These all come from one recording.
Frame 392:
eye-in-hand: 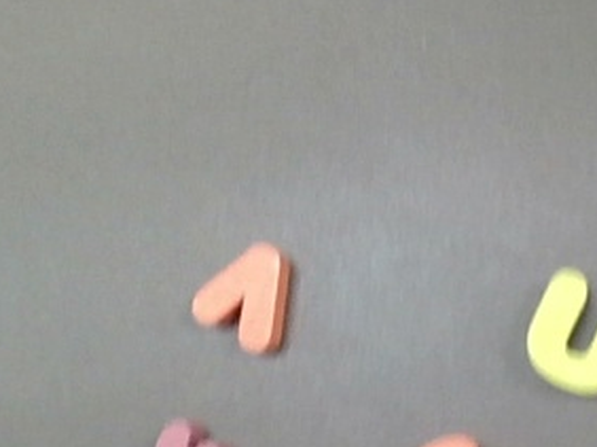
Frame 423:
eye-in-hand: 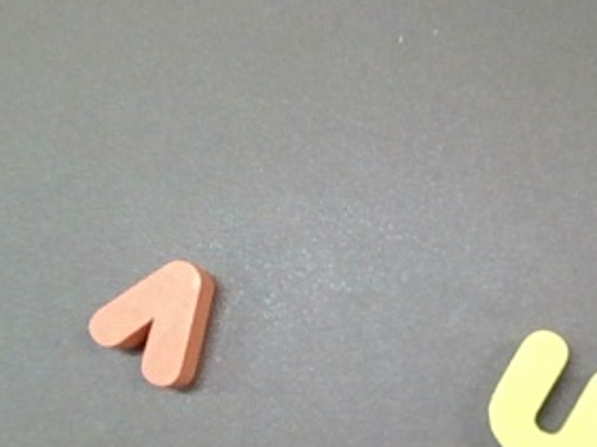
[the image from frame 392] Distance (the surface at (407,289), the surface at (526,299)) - 1.2 in.
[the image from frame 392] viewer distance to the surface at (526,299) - 7.6 in.
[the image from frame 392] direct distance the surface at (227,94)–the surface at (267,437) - 3.6 in.
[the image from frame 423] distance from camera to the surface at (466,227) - 6.6 in.
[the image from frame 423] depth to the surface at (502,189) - 6.6 in.
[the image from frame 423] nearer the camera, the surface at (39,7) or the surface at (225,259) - The surface at (225,259).
